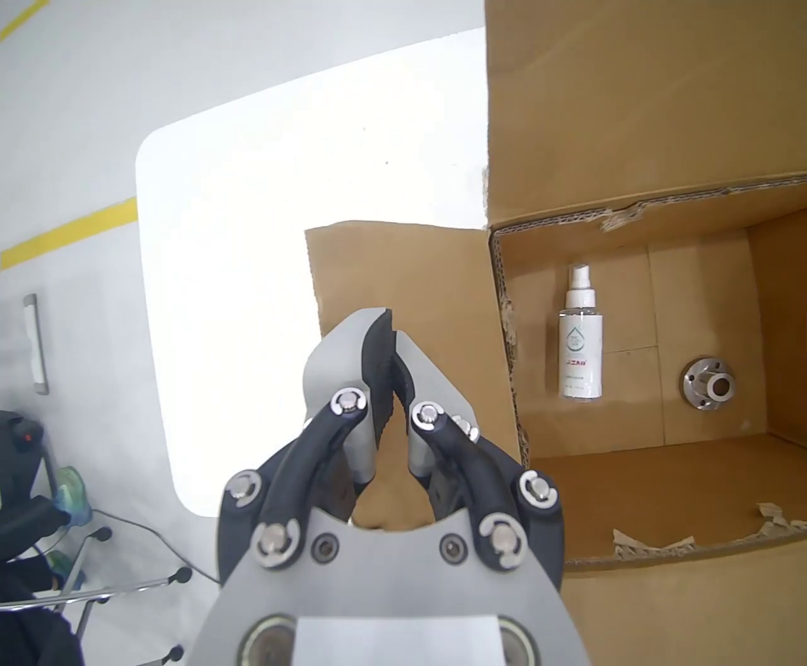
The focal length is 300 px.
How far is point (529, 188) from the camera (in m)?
0.17
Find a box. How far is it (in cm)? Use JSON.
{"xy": [648, 137], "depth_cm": 14.1}
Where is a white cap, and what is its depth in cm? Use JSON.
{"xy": [581, 294], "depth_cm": 29.8}
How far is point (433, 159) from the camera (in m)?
0.35
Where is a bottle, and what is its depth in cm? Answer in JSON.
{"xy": [581, 322], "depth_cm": 29.3}
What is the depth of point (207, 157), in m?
0.41
